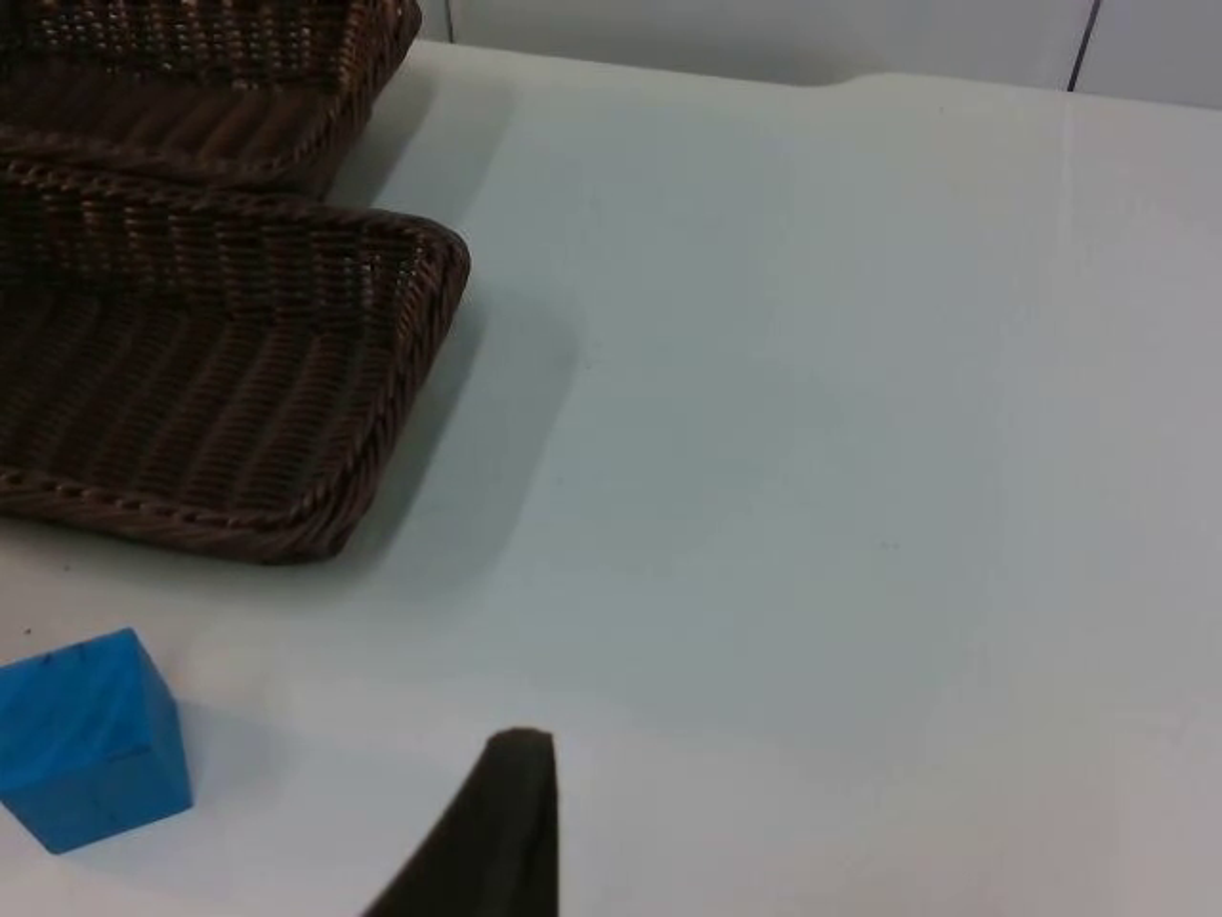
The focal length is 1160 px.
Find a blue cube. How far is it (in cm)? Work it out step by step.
Location: (90, 740)
Opposite edges: (57, 652), (112, 833)
Size in pixels = √((112 − 57)² + (833 − 652)²) = 189 px
Real size ≈ 6.5 cm
Depth = focal length × real size ÷ size in pixels = 1160 × 6.5 ÷ 189 = 39.9 cm
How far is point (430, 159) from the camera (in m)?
0.667
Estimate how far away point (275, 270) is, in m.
0.550
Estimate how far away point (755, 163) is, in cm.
66.0
